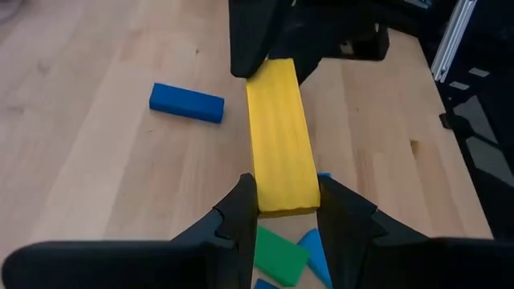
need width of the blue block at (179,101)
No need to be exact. Roughly 0.03 meters
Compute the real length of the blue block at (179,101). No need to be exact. Roughly 0.07 meters
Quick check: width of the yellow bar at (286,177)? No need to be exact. Roughly 0.02 meters
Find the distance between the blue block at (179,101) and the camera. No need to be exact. Roughly 0.26 meters
